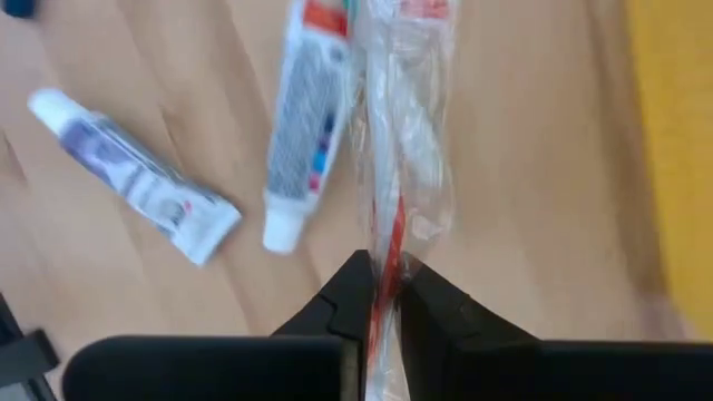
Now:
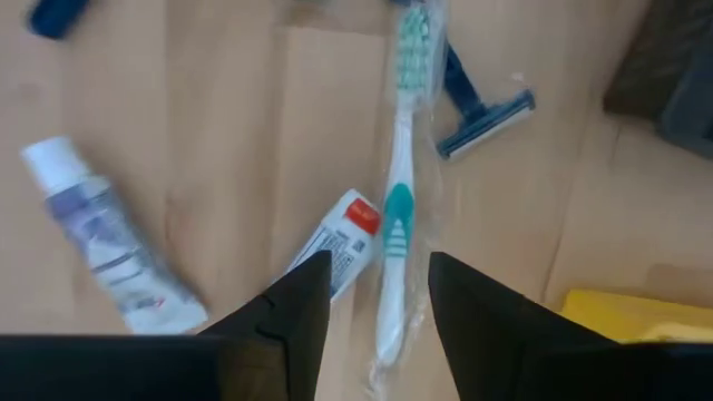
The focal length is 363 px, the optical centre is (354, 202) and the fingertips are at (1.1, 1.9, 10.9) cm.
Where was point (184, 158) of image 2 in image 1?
[160, 71]
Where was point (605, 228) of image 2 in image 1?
out of view
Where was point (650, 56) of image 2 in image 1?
out of view
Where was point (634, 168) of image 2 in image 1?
out of view
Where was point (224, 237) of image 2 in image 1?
[223, 128]
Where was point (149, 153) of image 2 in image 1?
[132, 80]
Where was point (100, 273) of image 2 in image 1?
[129, 194]
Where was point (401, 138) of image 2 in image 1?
out of view
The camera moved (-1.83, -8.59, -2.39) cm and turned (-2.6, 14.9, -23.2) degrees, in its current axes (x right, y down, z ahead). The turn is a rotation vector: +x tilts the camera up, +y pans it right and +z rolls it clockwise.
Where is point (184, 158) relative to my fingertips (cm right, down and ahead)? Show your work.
Same point in image 1: (160, 71)
Lens distortion: small
With the camera's turn undone = (160, 71) rotated by (2.6, -14.9, 23.2) degrees = (104, -74)
Disparity in y = -74 − 158 = -232 px
Pixels from centre = -74 − 202 = -276 px
Depth = (focal length × move down − pixels from centre × move ahead) ÷ disparity = (363 × (-8.59) − (-276) × (-2.39)) ÷ (-232) = (-3118.17 − 659.64) ÷ (-232) = -3777.81 ÷ (-232) = 16.3 cm
Right of the camera = (x − centre x) × depth ÷ focal length = (184 − 354) × 16.3 ÷ 363 = -7.6 cm
Down from the camera = (y − centre y) × depth ÷ focal length = (158 − 202) × 16.3 ÷ 363 = -2.0 cm
Offset = (right, down, depth) − fingertips = (-7.6, -2.0, 16.3) − (1.1, 1.9, 10.9) = (-8.7, -3.9, 5.4) cm
Between the fingers? no
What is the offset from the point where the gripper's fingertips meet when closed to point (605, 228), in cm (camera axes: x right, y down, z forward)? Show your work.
Same point in image 1: out of view, so can't triangulate
Depth by eye ≈ 16.6 cm
Right of the camera = (x − centre x) × depth ÷ focal length = (605 − 354) × 16.6 ÷ 363 = 11.5 cm
Down from the camera = (y − centre y) × depth ÷ focal length = (228 − 202) × 16.6 ÷ 363 = 1.2 cm
Offset = (right, down, depth) − fingertips = (11.5, 1.2, 16.6) − (1.1, 1.9, 10.9) = (10.4, -0.7, 5.7) cm
Between the fingers? no
